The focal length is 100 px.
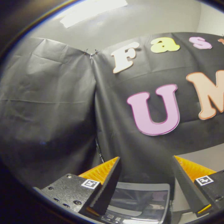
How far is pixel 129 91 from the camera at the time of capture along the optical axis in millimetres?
580

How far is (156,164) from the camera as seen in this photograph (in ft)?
1.36

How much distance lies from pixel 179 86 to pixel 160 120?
22.6 centimetres

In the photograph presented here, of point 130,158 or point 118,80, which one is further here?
point 118,80

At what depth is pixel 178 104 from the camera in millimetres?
413

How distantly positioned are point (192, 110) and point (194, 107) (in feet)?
0.06

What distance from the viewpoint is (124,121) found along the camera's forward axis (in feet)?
1.87

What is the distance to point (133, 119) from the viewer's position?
1.779ft

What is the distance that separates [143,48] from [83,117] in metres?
0.67

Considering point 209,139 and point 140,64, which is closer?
point 209,139

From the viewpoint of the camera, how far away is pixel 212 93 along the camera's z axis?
1.013 ft

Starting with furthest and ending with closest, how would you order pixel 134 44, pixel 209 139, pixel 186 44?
pixel 134 44 → pixel 186 44 → pixel 209 139

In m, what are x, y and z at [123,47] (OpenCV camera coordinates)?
(0.033, -0.610, 0.689)

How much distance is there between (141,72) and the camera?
55.6cm

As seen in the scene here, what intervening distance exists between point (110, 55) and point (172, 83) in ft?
1.93

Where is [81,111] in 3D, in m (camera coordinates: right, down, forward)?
(-0.197, -0.005, 0.631)

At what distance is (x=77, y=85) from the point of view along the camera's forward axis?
666 mm
